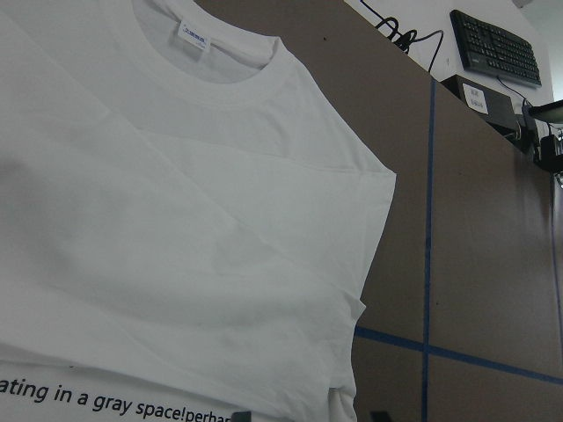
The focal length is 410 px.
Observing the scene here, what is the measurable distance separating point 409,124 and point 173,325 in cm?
41.9

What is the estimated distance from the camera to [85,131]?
29.5 cm

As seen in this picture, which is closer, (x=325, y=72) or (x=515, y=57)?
(x=325, y=72)

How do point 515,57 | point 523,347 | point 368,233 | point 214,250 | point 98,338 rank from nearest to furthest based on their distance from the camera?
point 98,338 → point 214,250 → point 368,233 → point 523,347 → point 515,57

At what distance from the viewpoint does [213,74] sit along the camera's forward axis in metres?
0.376

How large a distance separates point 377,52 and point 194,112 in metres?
0.311

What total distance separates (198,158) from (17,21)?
0.514 feet

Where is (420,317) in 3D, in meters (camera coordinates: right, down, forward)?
(0.166, 0.125, 0.490)

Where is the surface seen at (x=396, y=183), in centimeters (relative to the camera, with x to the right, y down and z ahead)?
(14.4, -3.8, 51.6)

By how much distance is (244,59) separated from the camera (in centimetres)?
40.1

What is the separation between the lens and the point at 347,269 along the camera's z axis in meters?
0.414

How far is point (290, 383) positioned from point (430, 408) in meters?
0.212

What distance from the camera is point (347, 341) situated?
1.294ft

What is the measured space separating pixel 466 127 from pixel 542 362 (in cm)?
40.3

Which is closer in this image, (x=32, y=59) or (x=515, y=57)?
(x=32, y=59)

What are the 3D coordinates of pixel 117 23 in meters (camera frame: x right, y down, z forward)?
(-0.132, -0.153, 0.328)

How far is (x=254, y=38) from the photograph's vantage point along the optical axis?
41.4 centimetres

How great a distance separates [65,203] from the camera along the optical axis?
275 mm

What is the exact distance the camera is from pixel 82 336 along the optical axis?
0.263 m

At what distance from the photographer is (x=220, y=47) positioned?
0.386 metres

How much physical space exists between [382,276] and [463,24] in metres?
0.777

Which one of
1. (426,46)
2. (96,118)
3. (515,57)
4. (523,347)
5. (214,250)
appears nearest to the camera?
(96,118)
